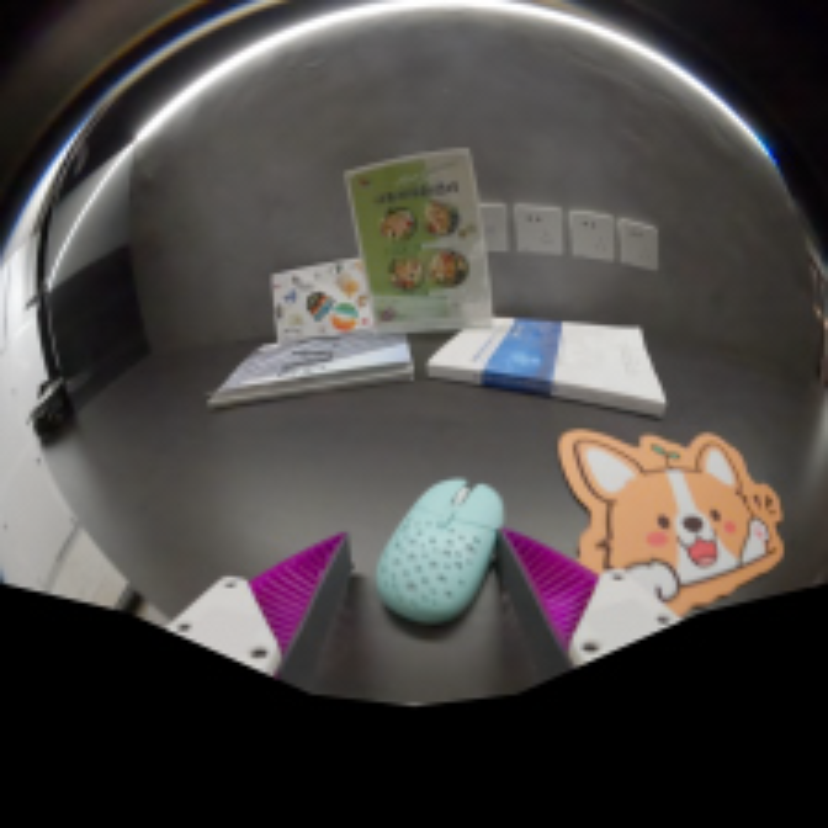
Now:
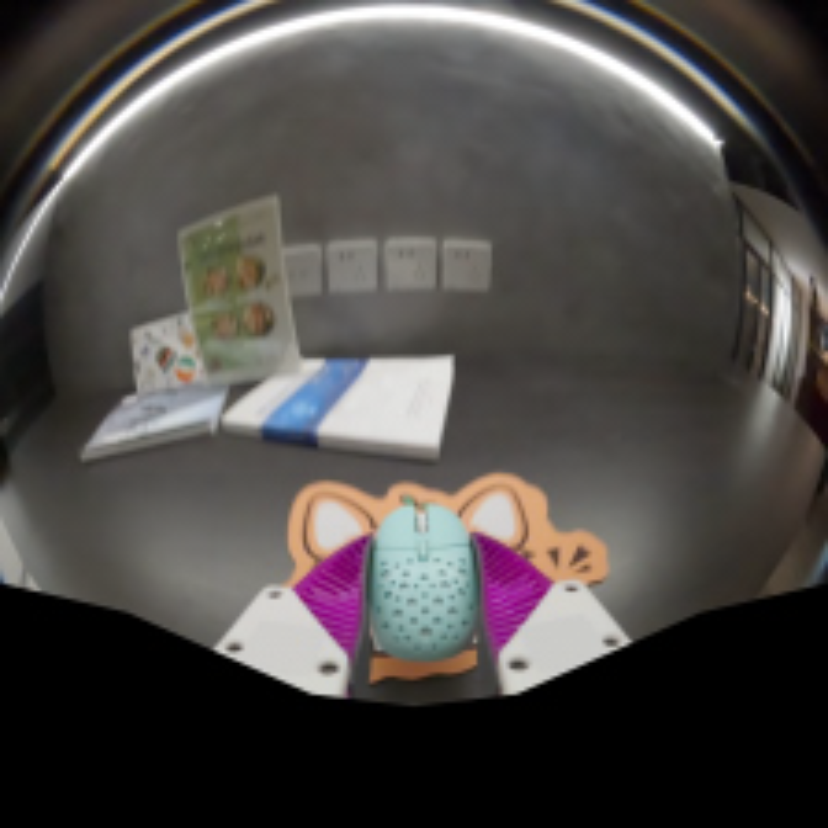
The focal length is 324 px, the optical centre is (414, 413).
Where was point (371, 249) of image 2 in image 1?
[556, 215]
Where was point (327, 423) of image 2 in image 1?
[558, 372]
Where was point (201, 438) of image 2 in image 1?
[394, 382]
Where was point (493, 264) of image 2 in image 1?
[659, 246]
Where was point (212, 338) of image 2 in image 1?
[389, 284]
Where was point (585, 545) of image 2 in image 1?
[769, 495]
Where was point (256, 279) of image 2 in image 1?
[449, 226]
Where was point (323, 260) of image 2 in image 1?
[510, 219]
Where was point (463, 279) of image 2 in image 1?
[637, 256]
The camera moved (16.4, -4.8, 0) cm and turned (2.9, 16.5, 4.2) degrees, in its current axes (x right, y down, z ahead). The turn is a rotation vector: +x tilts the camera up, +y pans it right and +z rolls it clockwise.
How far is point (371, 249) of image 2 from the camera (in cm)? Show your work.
Match in image 1: (556, 215)
Lens distortion: too large to triangulate
Estimated depth ≈ 51.9 cm
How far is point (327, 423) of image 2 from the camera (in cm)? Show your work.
Match in image 1: (558, 372)
Lens distortion: too large to triangulate
Estimated depth ≈ 38.4 cm
